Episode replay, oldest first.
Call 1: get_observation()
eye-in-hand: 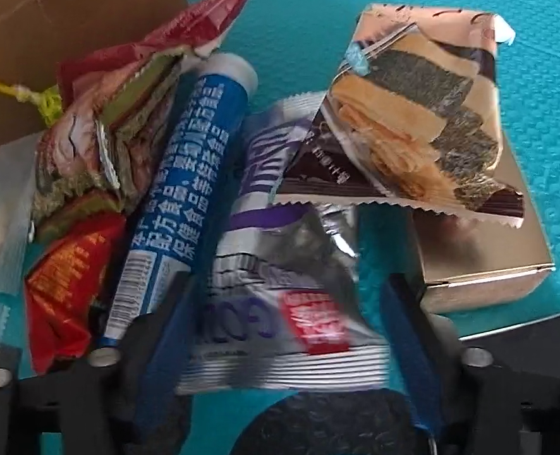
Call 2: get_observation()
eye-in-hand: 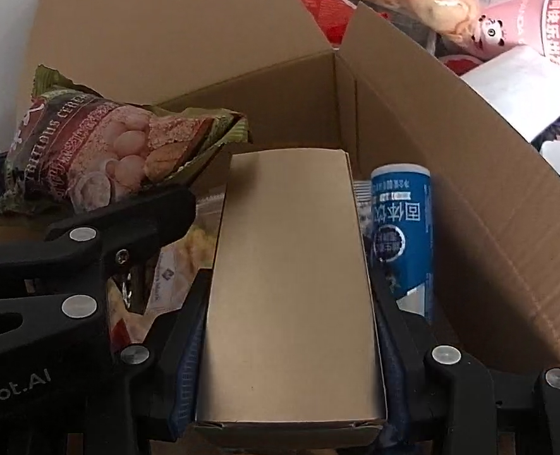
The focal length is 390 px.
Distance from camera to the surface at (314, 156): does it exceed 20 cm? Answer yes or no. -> no
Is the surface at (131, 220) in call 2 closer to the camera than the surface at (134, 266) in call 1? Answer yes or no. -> yes
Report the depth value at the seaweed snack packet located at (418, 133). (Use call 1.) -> about 10.1 cm
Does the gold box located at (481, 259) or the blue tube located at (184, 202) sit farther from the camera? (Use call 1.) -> the blue tube
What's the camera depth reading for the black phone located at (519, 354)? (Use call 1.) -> about 11.4 cm
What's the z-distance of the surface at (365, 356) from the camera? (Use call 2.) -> about 9.0 cm
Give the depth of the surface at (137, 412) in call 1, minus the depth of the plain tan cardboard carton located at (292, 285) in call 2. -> -3.3 cm
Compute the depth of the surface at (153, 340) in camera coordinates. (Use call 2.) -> about 8.7 cm
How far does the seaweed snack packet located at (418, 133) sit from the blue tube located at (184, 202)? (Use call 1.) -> about 8.5 cm
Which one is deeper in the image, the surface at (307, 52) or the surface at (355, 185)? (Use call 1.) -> the surface at (307, 52)
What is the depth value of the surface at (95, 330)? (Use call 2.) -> about 6.5 cm
